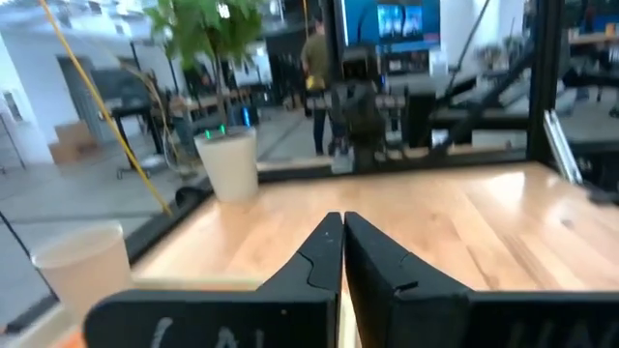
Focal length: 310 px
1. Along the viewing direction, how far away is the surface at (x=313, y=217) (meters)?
0.585
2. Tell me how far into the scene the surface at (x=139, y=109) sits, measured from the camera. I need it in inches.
175.7
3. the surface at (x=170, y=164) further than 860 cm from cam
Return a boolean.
false
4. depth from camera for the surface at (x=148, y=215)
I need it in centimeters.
305.5
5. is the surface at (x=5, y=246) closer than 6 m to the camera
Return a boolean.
true
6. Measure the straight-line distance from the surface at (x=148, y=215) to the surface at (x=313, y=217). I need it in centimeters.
296.3
